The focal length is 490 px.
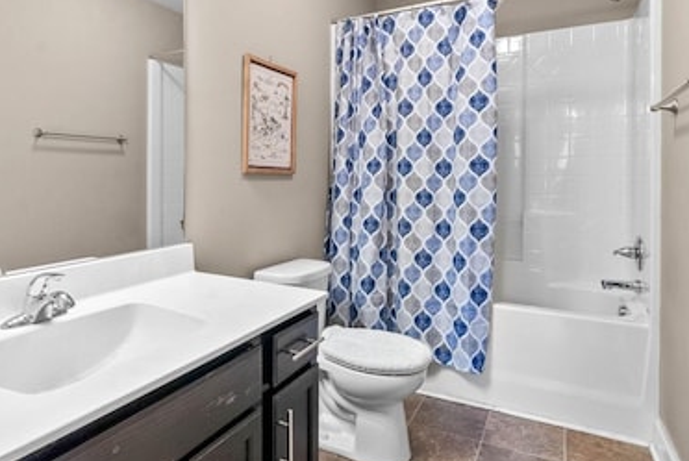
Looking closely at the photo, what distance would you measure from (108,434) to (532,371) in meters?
2.10

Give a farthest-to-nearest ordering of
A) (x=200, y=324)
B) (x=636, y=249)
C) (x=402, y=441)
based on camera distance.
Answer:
(x=636, y=249) > (x=402, y=441) > (x=200, y=324)

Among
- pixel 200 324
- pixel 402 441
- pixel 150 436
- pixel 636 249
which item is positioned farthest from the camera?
pixel 636 249

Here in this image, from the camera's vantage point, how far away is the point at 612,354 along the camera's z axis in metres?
2.34

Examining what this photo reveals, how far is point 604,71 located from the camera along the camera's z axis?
8.87 ft

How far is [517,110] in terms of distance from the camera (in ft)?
9.63

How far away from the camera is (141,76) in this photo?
4.74 feet

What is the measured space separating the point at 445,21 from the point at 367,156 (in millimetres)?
765

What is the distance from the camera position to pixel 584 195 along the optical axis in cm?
284

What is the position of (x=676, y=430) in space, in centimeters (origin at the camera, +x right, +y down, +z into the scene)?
(114, 68, 200)

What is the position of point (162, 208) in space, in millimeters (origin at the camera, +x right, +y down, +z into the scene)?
(-618, -77, 1575)

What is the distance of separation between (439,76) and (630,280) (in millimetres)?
1396

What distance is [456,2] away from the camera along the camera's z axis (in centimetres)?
236

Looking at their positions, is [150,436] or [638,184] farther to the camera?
[638,184]

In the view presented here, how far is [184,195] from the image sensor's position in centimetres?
167

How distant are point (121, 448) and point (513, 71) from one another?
9.23 feet

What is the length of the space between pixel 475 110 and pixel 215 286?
1.52 meters

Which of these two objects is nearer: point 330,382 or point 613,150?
point 330,382

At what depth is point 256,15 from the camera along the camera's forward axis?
1989 millimetres

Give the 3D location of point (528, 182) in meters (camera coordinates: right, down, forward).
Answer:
(1.03, -0.30, 2.97)

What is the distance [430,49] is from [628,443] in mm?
1906

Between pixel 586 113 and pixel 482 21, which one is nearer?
pixel 482 21

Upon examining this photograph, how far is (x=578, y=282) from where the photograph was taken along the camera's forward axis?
292 centimetres
